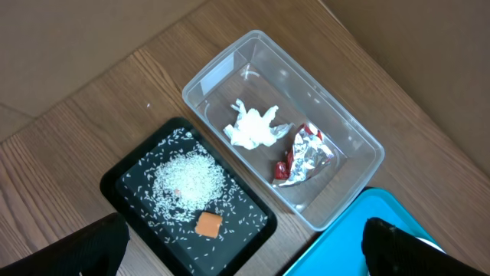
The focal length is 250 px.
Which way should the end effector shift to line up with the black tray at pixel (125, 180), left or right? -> left
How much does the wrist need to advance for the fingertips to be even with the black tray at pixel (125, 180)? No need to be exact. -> approximately 30 centimetres
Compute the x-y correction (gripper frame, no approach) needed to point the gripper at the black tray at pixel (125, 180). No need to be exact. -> left 22 centimetres / down 19 centimetres
